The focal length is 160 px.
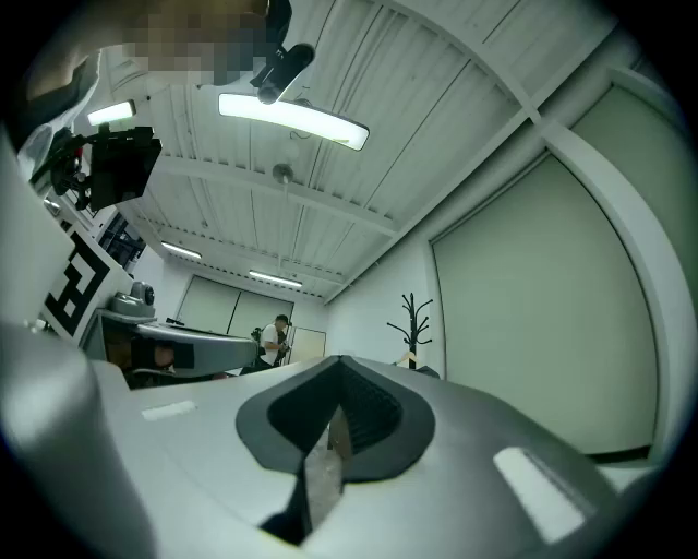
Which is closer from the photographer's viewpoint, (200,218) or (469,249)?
(469,249)

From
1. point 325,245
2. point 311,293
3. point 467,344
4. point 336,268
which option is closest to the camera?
point 467,344

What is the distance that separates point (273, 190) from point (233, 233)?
5.705 feet

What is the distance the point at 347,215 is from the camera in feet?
6.239

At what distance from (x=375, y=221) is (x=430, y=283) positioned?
3.275ft

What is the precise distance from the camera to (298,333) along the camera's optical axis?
175.02 inches

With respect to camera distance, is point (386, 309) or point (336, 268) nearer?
point (386, 309)

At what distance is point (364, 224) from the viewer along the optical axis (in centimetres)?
200.3

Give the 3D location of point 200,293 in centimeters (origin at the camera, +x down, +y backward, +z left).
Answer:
(55.6, -414.7, 466.6)

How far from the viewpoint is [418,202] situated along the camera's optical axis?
1744 mm

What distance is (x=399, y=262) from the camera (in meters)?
2.234

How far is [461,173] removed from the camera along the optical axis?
3.982 ft

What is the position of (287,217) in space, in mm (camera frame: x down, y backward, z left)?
(-860, -2296, 904)

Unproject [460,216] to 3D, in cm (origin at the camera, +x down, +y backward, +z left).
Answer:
(-63.7, -152.4, -122.0)

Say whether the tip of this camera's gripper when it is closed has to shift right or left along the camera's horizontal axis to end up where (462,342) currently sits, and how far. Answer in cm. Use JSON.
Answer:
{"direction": "right", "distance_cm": 104.3}

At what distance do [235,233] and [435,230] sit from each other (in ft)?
10.928

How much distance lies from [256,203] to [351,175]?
1420mm

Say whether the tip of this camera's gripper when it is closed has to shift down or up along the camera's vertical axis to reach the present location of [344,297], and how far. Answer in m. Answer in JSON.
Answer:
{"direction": "down", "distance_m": 0.496}

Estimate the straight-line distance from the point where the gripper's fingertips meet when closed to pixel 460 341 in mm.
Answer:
1654

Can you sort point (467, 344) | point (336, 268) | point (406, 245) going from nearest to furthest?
point (467, 344)
point (406, 245)
point (336, 268)

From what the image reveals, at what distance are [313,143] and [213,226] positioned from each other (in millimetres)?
2586

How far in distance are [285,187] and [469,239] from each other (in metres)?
1.939

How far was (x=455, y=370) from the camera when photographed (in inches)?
48.07

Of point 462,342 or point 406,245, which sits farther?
point 406,245

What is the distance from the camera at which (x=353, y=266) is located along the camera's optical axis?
337.4 cm

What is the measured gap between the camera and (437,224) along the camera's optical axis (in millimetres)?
1694

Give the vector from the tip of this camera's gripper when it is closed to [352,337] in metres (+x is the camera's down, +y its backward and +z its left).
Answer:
(1.160, -2.974, -0.098)
